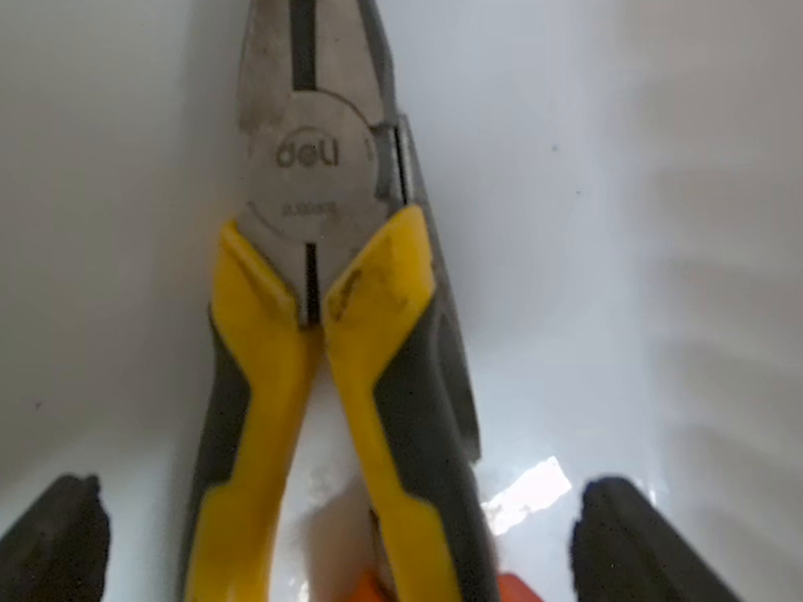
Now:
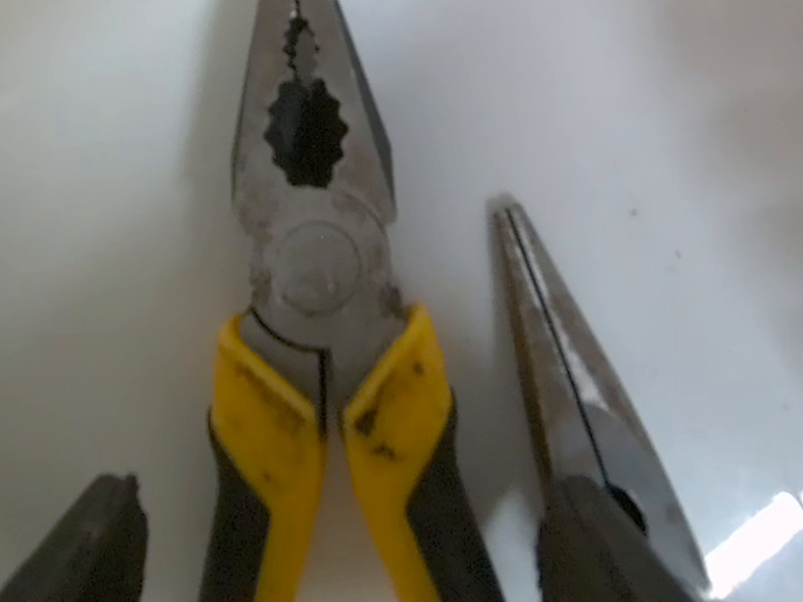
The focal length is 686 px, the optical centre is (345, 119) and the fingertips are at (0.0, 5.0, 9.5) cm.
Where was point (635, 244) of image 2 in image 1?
[549, 175]
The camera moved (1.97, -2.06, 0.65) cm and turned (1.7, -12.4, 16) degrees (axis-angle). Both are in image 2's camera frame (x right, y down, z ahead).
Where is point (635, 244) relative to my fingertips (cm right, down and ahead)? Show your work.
Same point in image 1: (549, 175)
Lens distortion: small
With the camera's turn undone = (549, 175) rotated by (-1.7, 12.4, -16) degrees = (735, 115)
Parallax in y = 115 − 244 = -129 px
Pixels from centre = 115 − 119 = -4 px
Depth = (focal length × move down − pixels from centre × move ahead) ÷ parallax = (686 × (-2.06) − (-4) × 0.65) ÷ (-129) = (-1413.16 − (-2.6)) ÷ (-129) = -1410.56 ÷ (-129) = 10.9 cm
Right of the camera = (x − centre x) × depth ÷ focal length = (635 − 345) × 10.9 ÷ 686 = 4.6 cm
Down from the camera = (y − centre y) × depth ÷ focal length = (244 − 119) × 10.9 ÷ 686 = 2.0 cm
From the fingertips = (right, down, depth) − fingertips = (4.6, 2.0, 10.9) − (0.0, 5.0, 9.5) = (4.6, -3.0, 1.4) cm
Between the fingers? no
